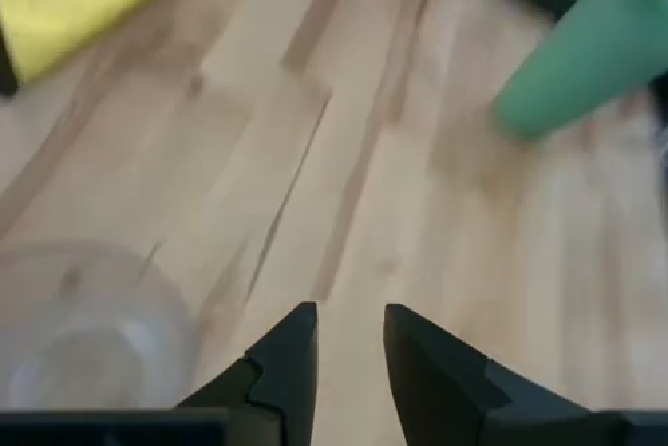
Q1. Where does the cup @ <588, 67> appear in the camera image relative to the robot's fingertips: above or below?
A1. In the camera image, the cup @ <588, 67> is above the robot's fingertips.

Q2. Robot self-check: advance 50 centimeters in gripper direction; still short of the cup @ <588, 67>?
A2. no

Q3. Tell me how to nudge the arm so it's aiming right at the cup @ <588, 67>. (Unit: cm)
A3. Adjust 18 centimeters to the right and 7 centimeters up.

